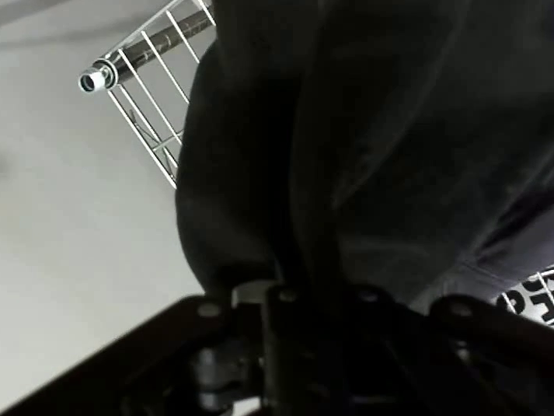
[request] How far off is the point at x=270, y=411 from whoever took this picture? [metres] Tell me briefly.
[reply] In this image, the depth of the point at x=270, y=411 is roughly 0.090 metres.
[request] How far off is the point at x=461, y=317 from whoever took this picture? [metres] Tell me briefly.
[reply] In this image, the depth of the point at x=461, y=317 is roughly 0.125 metres.
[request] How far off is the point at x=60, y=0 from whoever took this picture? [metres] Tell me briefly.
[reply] In this image, the depth of the point at x=60, y=0 is roughly 1.017 metres.
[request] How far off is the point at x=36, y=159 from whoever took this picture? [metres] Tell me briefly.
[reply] In this image, the depth of the point at x=36, y=159 is roughly 0.803 metres.
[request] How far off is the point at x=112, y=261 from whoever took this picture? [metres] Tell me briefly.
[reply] In this image, the depth of the point at x=112, y=261 is roughly 0.819 metres.
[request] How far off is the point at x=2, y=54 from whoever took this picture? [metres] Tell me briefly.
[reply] In this image, the depth of the point at x=2, y=54 is roughly 0.852 metres.
